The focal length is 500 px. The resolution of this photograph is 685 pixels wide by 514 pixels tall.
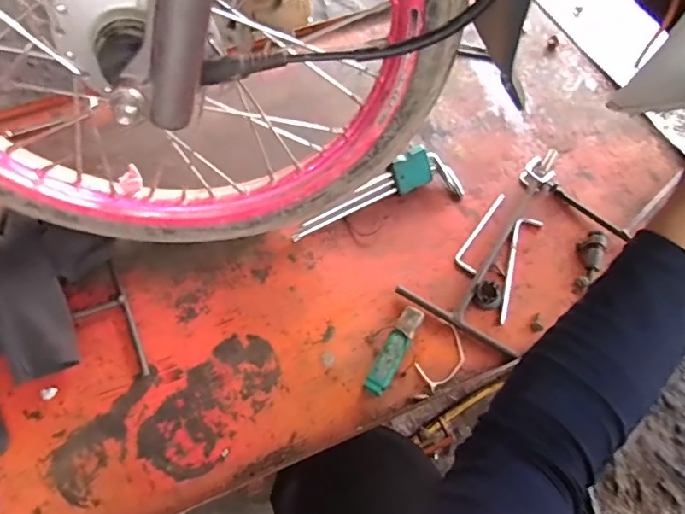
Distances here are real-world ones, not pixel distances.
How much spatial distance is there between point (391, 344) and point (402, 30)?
30.8cm

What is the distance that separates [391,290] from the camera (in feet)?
1.937

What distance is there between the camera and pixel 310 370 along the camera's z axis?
21.54 inches

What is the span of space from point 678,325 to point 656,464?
2.269 ft

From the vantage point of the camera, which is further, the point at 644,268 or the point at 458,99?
the point at 458,99

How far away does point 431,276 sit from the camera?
0.594m

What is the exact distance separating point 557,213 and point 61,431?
0.622 m

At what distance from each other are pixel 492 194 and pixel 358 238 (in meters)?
0.190

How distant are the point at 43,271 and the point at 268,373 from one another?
26.3cm

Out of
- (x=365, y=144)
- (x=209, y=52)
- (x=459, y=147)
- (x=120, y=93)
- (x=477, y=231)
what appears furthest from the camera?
(x=459, y=147)

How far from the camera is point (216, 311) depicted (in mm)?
579

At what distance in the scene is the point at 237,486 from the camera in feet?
1.620

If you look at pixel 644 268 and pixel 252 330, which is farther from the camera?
pixel 252 330

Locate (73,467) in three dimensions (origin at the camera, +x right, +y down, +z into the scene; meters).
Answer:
(-0.268, 0.209, 0.500)

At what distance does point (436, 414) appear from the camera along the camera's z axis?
931 mm

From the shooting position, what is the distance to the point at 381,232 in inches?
24.51

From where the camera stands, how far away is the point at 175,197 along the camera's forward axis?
0.576 metres

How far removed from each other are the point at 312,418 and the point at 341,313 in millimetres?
121

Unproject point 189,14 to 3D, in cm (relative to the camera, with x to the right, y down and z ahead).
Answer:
(-9.7, -15.4, 31.9)

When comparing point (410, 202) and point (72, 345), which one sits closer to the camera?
point (72, 345)

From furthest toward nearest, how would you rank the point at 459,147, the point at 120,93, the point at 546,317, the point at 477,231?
the point at 459,147 > the point at 477,231 > the point at 546,317 > the point at 120,93

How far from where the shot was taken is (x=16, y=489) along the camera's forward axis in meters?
0.489

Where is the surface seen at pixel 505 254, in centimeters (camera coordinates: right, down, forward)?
(19.7, -0.4, 61.0)
